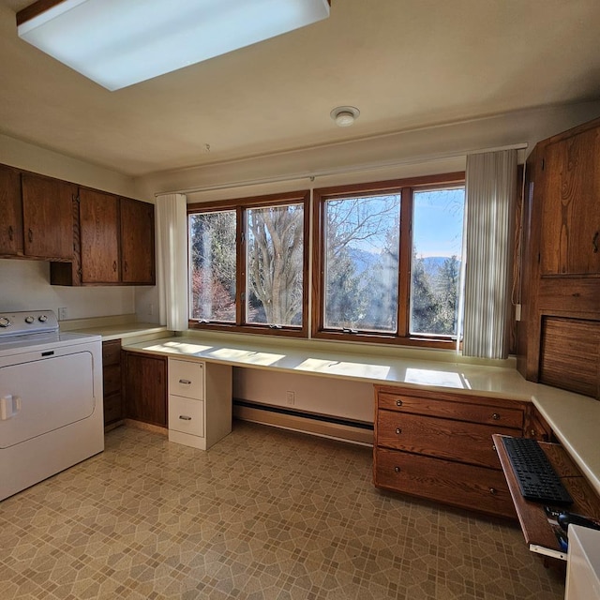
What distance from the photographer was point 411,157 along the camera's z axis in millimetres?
2438

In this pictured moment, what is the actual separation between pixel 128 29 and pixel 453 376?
99.3 inches

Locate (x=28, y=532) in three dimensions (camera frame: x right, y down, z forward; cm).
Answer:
(-152, 130, 177)

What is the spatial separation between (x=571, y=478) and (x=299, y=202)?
2573 millimetres

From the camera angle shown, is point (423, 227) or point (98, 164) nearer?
point (423, 227)

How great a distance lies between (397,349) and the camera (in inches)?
102

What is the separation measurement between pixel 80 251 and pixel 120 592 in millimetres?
2585

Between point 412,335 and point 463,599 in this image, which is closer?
point 463,599

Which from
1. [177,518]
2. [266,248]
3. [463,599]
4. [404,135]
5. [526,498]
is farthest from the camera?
[266,248]

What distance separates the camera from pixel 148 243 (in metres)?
3.54

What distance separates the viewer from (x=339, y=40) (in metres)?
1.51

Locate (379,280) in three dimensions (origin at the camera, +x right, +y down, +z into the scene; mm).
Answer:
(673, -163, 2674)

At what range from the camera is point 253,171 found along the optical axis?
3023 millimetres

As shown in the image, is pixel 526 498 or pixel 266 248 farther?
pixel 266 248

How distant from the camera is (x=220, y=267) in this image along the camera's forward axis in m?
3.37

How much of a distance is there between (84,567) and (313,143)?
312cm

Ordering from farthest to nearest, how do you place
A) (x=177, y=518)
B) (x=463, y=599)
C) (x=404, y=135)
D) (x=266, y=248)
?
(x=266, y=248), (x=404, y=135), (x=177, y=518), (x=463, y=599)

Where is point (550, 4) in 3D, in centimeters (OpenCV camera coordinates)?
(102, -121, 129)

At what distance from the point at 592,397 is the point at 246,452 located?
2324 mm

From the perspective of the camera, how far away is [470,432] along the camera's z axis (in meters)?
1.84

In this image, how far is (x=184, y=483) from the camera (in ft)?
7.25

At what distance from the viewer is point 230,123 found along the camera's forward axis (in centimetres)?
234

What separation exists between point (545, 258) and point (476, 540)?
64.1 inches
